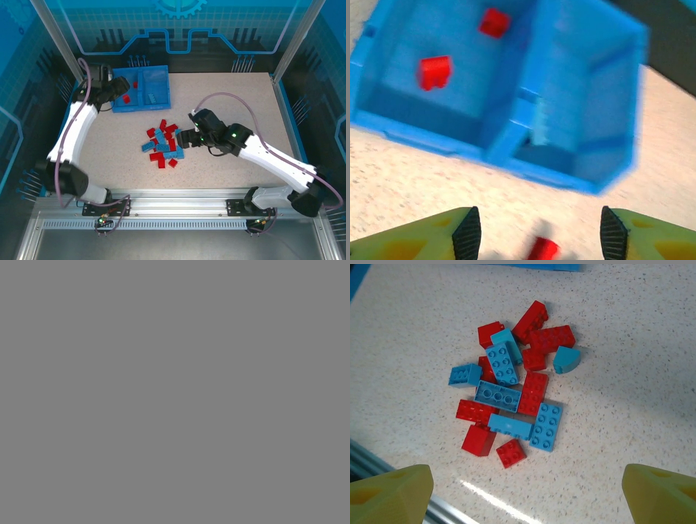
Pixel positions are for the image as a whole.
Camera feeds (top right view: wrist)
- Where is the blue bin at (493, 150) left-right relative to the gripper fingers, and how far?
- 5.0 cm left
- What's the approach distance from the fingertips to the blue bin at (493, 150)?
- roughly 18.1 cm
